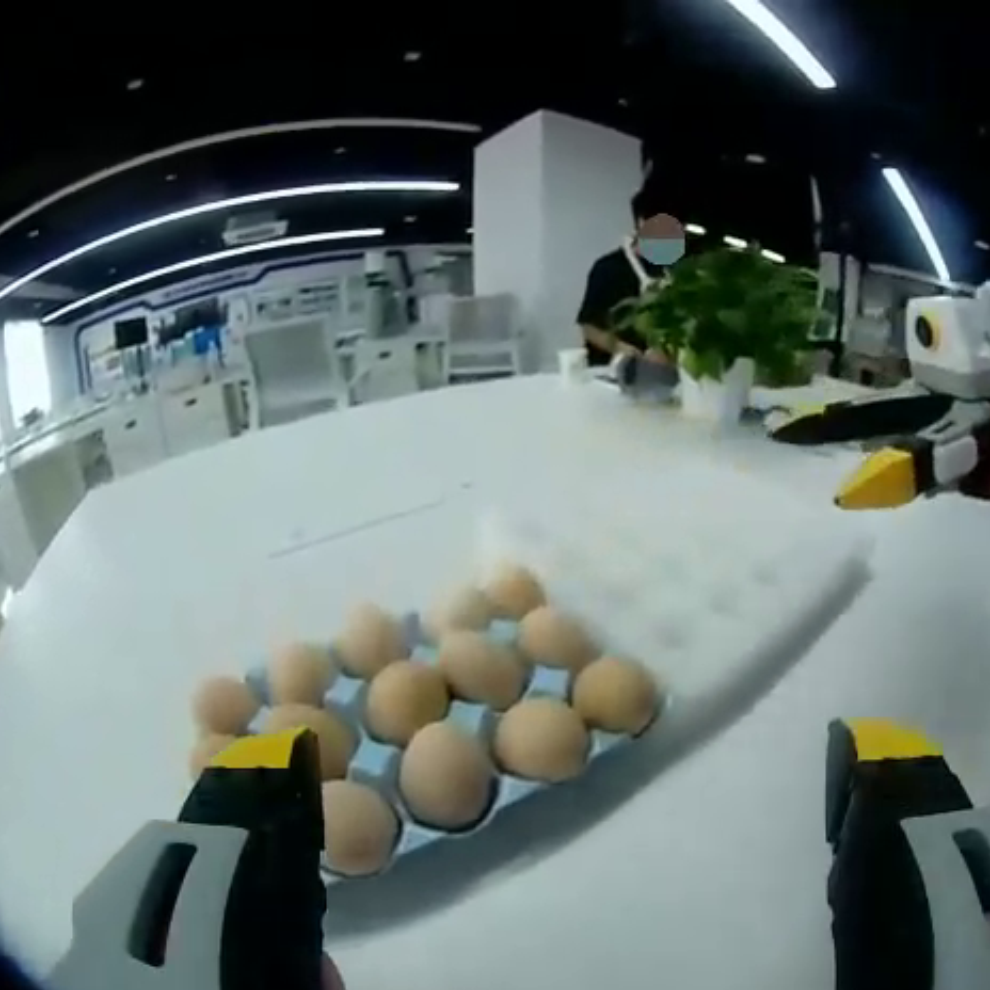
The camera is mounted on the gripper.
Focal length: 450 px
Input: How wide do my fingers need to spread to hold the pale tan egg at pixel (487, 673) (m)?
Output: ~0.044 m.
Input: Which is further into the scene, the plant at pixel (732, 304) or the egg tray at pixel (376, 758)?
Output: The plant.
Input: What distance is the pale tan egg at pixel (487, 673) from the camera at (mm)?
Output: ~208 mm.
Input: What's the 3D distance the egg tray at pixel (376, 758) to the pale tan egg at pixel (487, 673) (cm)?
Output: ~6.9 cm.
